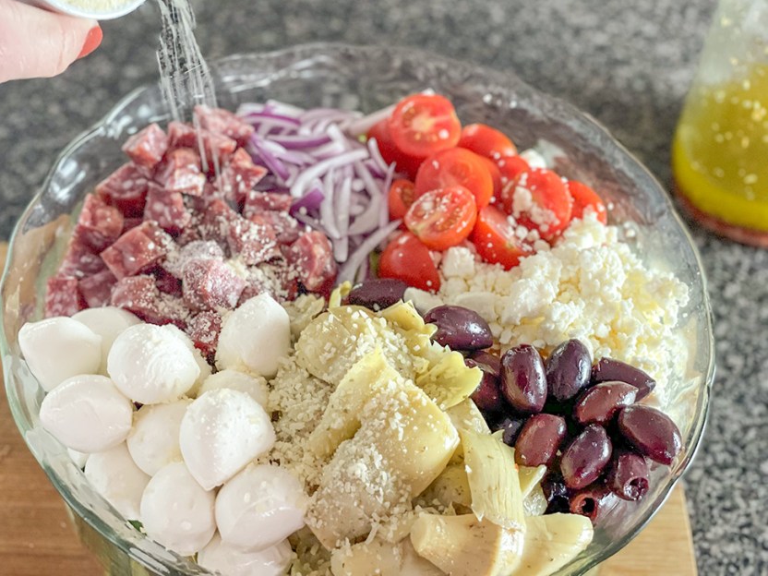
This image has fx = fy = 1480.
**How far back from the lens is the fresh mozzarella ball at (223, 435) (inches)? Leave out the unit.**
16.6

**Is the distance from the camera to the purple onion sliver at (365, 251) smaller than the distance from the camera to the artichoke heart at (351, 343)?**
no

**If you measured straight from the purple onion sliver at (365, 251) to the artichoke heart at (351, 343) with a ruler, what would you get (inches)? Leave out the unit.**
3.4

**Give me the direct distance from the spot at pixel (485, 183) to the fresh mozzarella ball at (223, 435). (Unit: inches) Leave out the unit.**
5.7

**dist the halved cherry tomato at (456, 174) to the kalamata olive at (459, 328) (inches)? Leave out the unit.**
3.2

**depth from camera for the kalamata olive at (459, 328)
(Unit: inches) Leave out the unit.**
17.7

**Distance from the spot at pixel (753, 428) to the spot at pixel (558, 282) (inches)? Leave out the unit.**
4.4

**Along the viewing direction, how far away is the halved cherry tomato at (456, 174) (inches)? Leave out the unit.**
20.2

